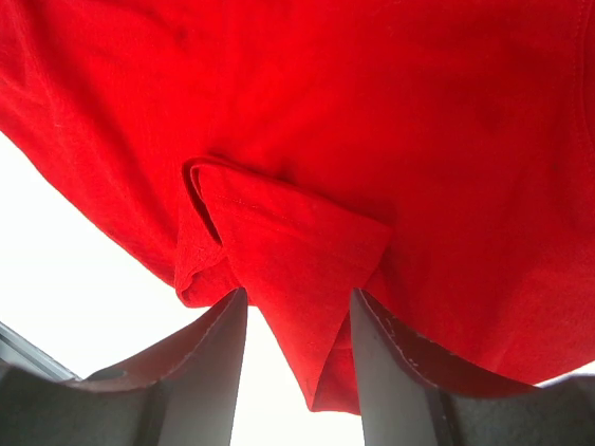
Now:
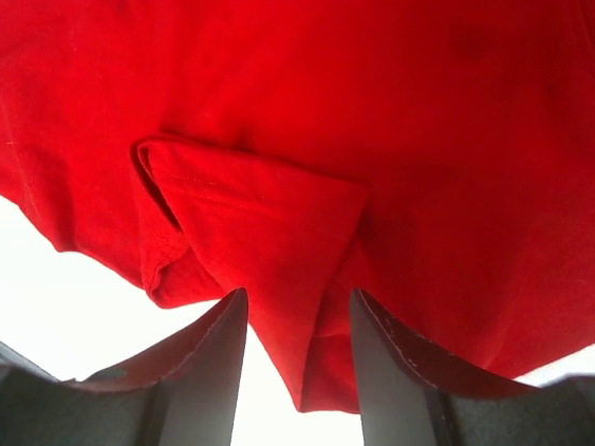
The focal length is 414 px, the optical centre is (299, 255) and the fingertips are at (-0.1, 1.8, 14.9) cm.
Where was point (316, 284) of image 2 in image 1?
[340, 304]
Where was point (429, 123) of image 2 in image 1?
[450, 180]
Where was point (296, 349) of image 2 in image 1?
[316, 358]
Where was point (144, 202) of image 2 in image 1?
[187, 214]
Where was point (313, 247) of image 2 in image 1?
[340, 273]
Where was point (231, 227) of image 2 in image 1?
[268, 246]
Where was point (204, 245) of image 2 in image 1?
[241, 259]
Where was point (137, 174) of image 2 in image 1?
[187, 191]
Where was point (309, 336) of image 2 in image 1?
[329, 348]
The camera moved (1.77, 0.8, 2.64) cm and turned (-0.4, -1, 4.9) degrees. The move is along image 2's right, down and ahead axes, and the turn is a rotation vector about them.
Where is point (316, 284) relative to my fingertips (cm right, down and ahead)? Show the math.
Same point in image 1: (340, 304)
Lens distortion: small
Corrected for the turn = (340, 304) rotated by (0.4, 1, -4.9) degrees = (351, 297)
Shift in x = 351 − 316 = 35 px
Pixels from centre = 351 − 299 = 52 px
Depth = (focal length × move right − pixels from centre × move ahead) ÷ shift = (414 × 1.77 − 52 × 2.64) ÷ 35 = (732.78 − 137.28) ÷ 35 = 595.5 ÷ 35 = 17.0 cm
Right of the camera = (x − centre x) × depth ÷ focal length = (316 − 299) × 17.0 ÷ 414 = 0.7 cm
Down from the camera = (y − centre y) × depth ÷ focal length = (284 − 255) × 17.0 ÷ 414 = 1.2 cm
Offset = (right, down, depth) − fingertips = (0.7, 1.2, 17.0) − (-0.1, 1.8, 14.9) = (0.8, -0.6, 2.1) cm
Between the fingers? no
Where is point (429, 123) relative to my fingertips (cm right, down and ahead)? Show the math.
Same point in image 1: (450, 180)
Lens distortion: small
Corrected for the turn = (450, 180) rotated by (0.4, 1, -4.9) degrees = (451, 163)
Shift in y = 163 − 123 = 40 px
Pixels from centre = 163 − 255 = -92 px
Depth = (focal length × move down − pixels from centre × move ahead) ÷ shift = (414 × 0.8 − (-92) × 2.64) ÷ 40 = (331.2 − (-242.88)) ÷ 40 = 574.08 ÷ 40 = 14.4 cm
Right of the camera = (x − centre x) × depth ÷ focal length = (429 − 299) × 14.4 ÷ 414 = 4.5 cm
Down from the camera = (y − centre y) × depth ÷ focal length = (123 − 255) × 14.4 ÷ 414 = -4.6 cm
Offset = (right, down, depth) − fingertips = (4.5, -4.6, 14.4) − (-0.1, 1.8, 14.9) = (4.6, -6.4, -0.5) cm
Between the fingers? no
